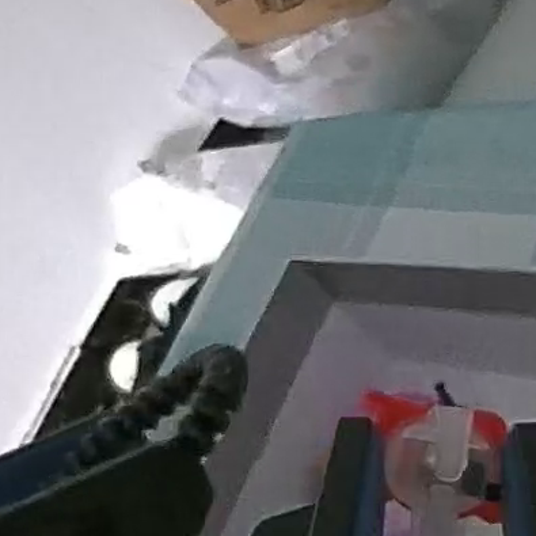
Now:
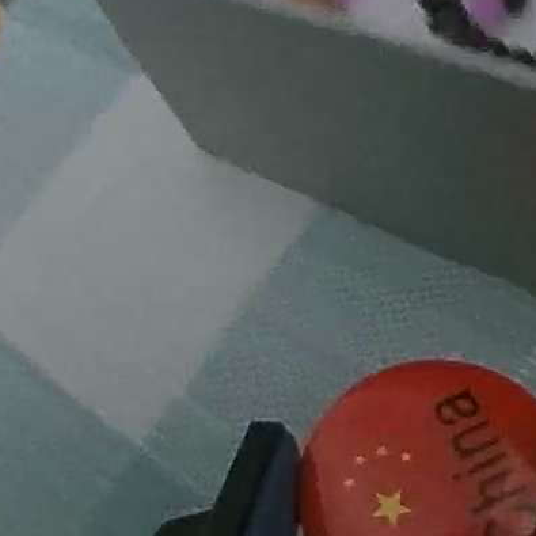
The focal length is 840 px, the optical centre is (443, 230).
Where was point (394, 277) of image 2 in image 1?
out of view
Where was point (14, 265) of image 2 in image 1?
out of view
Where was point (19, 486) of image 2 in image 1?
out of view
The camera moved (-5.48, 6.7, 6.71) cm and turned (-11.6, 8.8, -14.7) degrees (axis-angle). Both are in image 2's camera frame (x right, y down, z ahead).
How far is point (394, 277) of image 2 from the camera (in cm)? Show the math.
Match in image 1: out of view, so can't triangulate
Depth by eye: about 16.4 cm
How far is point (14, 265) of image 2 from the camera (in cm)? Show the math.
Match in image 1: out of view, so can't triangulate
Depth by eye: about 18.9 cm
